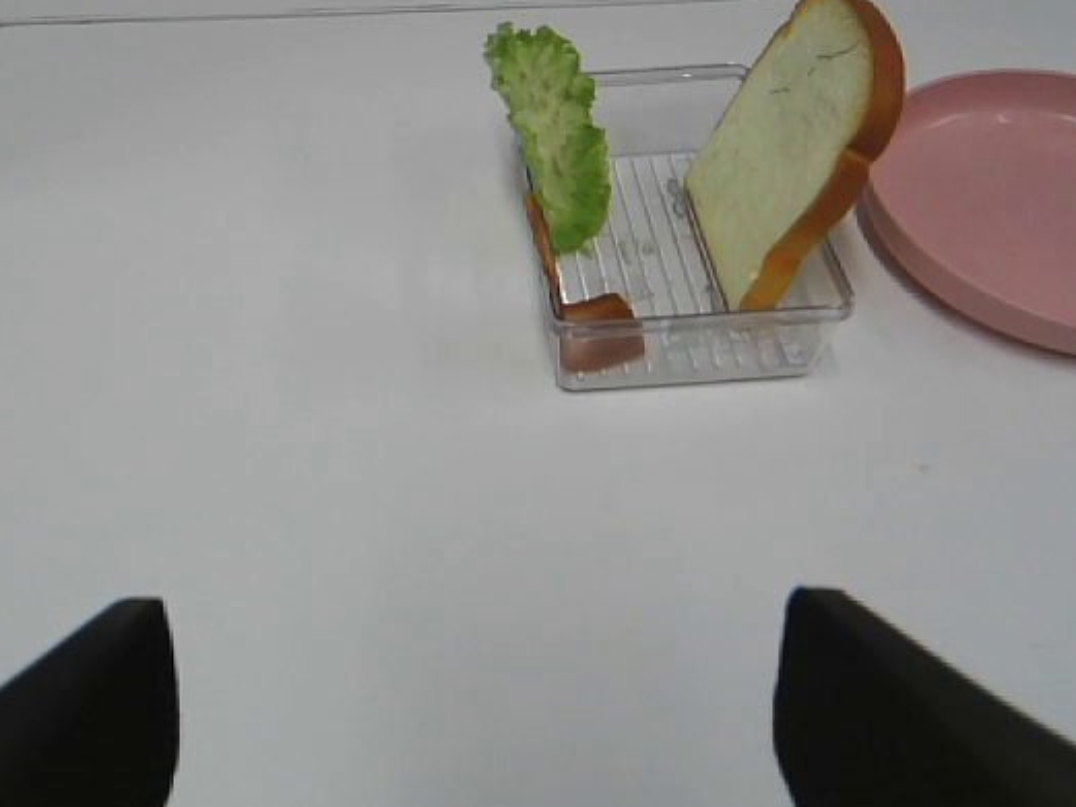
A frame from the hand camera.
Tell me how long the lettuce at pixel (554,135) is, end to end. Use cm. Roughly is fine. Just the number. 11
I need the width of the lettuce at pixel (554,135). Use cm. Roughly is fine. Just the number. 4
